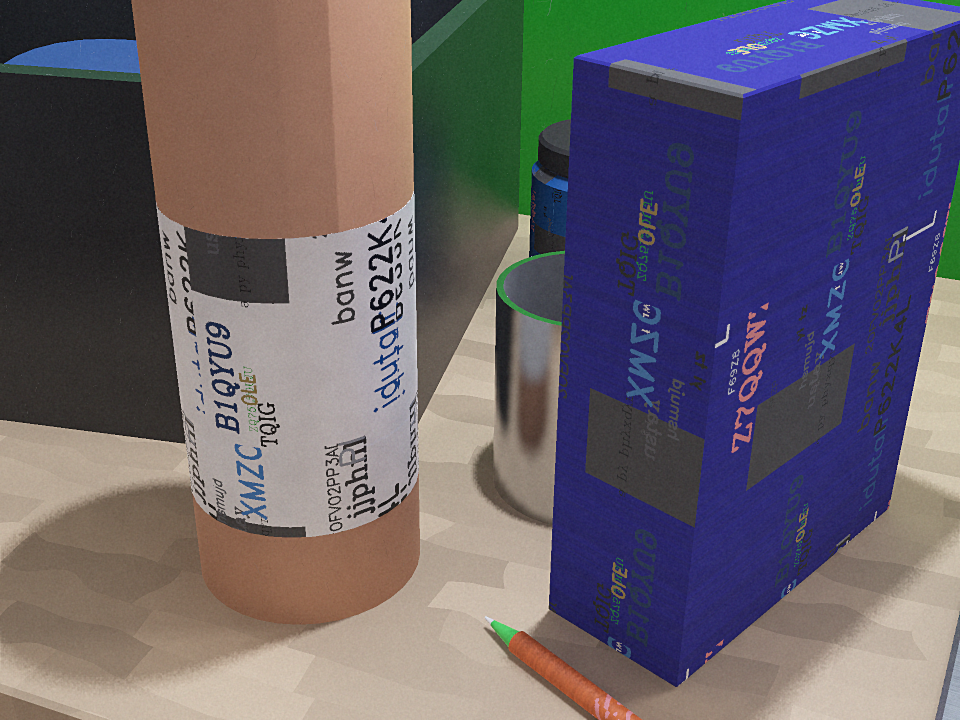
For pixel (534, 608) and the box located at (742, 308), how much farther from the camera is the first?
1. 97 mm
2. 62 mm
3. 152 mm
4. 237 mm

1. 97 mm

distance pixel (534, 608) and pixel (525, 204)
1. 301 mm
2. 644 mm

2. 644 mm

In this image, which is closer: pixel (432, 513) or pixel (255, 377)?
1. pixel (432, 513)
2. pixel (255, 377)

2. pixel (255, 377)

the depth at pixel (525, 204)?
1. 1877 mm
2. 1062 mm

2. 1062 mm

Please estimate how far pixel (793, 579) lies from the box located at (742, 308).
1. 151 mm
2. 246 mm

1. 151 mm

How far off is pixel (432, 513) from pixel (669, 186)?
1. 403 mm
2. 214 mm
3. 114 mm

2. 214 mm

